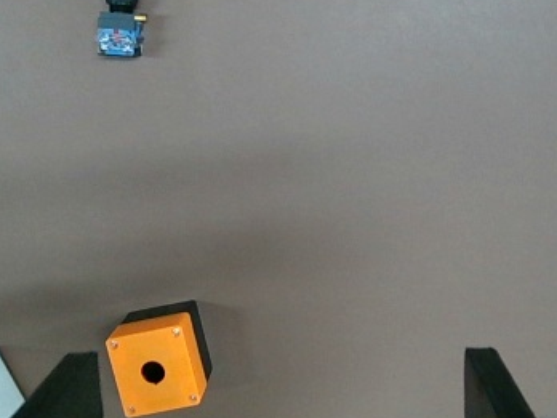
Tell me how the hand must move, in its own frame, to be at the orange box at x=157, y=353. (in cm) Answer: 13.7 cm left, then 18.3 cm down, then 38.0 cm forward
